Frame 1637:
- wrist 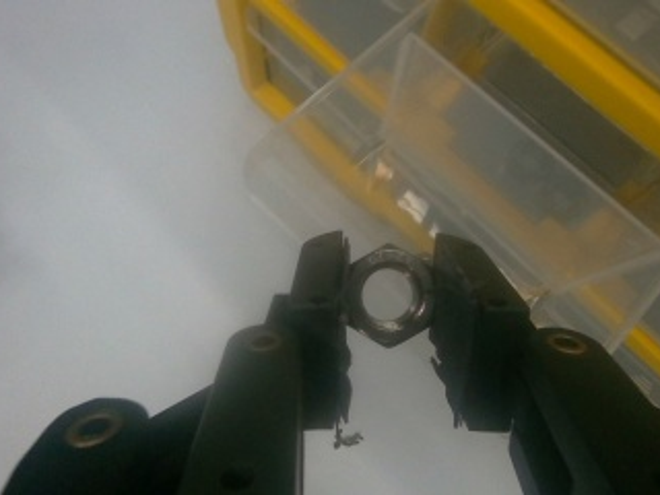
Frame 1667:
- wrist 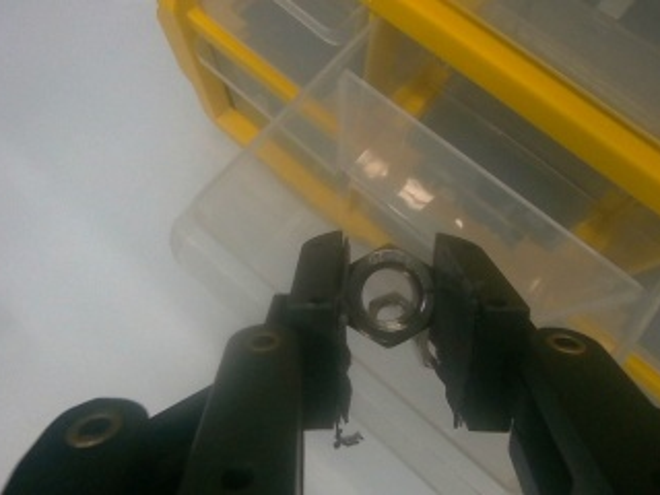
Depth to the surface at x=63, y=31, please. 38.8 centimetres
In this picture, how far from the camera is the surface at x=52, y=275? 32.9 centimetres
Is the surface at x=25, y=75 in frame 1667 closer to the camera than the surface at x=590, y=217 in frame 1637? No
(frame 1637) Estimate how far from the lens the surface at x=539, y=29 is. 13.8 centimetres
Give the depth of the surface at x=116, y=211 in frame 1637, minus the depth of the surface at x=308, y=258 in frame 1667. 24.8 centimetres
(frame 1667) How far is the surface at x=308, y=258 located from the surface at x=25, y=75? 40.2 centimetres
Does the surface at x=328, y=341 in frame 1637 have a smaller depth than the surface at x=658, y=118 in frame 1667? Yes
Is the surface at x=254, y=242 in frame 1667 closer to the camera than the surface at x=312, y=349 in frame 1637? No
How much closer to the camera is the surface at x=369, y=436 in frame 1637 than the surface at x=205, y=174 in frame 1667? 4.7 centimetres
